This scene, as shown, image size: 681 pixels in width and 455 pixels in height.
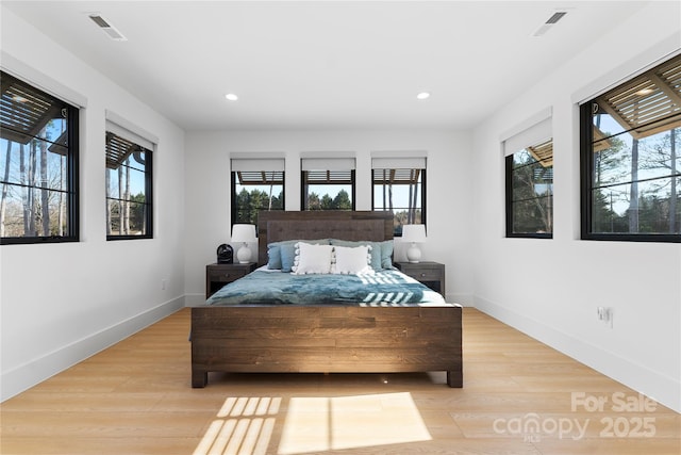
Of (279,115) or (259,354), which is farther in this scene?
(279,115)

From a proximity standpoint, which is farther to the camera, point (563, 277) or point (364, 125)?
point (364, 125)

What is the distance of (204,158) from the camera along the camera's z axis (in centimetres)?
503

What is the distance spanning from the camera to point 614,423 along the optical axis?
1.98 meters

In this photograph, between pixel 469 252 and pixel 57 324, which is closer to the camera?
pixel 57 324

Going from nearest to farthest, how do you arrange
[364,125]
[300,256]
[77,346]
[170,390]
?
[170,390] < [77,346] < [300,256] < [364,125]

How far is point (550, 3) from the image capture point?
2.23 meters

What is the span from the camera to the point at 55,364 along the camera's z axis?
2.67 metres

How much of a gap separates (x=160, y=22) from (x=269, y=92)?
4.24 ft

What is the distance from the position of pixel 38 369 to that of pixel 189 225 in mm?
2728

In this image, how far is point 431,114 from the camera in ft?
14.3

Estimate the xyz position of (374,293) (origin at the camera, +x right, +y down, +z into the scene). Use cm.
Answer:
(23, 46, 262)

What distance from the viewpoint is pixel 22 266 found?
2.43m

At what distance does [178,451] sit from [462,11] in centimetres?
285

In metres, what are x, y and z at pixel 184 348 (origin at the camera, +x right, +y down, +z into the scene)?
(-1.34, 1.04, 3.22)

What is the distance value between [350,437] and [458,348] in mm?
959

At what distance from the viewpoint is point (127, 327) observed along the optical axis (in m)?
3.60

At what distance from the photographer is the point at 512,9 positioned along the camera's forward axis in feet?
7.48

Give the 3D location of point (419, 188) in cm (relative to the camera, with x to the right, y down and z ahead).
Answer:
(109, -54, 513)

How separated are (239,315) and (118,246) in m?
1.84

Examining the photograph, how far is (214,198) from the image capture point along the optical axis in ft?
16.6

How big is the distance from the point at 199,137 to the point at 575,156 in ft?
14.2

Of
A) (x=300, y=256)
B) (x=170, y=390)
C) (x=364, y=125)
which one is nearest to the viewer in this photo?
(x=170, y=390)
